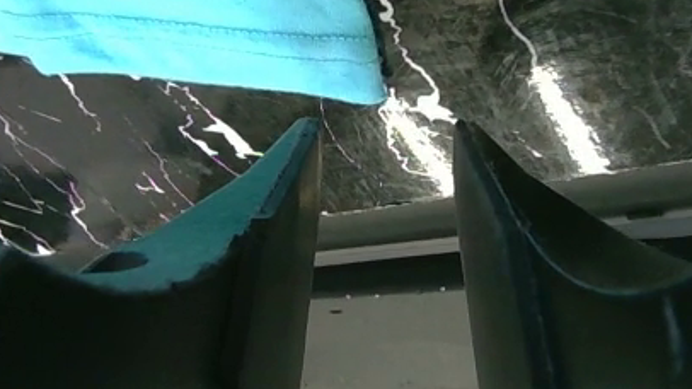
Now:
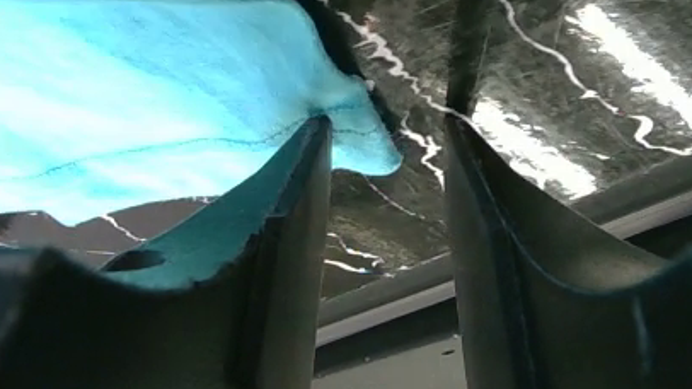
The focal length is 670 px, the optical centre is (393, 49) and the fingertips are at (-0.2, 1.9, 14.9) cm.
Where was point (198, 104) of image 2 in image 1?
out of view
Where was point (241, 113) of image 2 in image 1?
[243, 6]
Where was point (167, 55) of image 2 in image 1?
out of view
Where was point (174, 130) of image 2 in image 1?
[174, 8]
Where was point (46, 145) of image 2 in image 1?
out of view
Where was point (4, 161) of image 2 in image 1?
out of view
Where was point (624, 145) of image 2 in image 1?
[558, 148]
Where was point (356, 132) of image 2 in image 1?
[352, 61]
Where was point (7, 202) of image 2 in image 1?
out of view
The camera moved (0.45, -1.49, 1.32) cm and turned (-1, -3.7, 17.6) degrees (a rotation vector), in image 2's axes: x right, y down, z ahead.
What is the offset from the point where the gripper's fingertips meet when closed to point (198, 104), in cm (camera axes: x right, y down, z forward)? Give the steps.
In image 1: out of view, so can't triangulate
Estimated depth ≈ 14.0 cm
Right of the camera = (x − centre x) × depth / focal length = (198 − 393) × 14.0 / 670 = -4.1 cm
Down from the camera = (y − centre y) × depth / focal length = (104 − 49) × 14.0 / 670 = 1.1 cm
Offset = (right, down, depth) − fingertips = (-4.1, 1.1, 14.0) − (-0.2, 1.9, 14.9) = (-3.9, -0.8, -0.9) cm
Would the fingertips close on that exact spot? maybe
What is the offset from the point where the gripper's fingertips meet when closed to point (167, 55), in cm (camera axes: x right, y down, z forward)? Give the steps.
In image 1: out of view, so can't triangulate
Estimated depth ≈ 13.0 cm
Right of the camera = (x − centre x) × depth / focal length = (167 − 393) × 13.0 / 670 = -4.4 cm
Down from the camera = (y − centre y) × depth / focal length = (55 − 49) × 13.0 / 670 = 0.1 cm
Offset = (right, down, depth) − fingertips = (-4.4, 0.1, 13.0) − (-0.2, 1.9, 14.9) = (-4.2, -1.8, -1.9) cm
Would the fingertips close on that exact spot? no
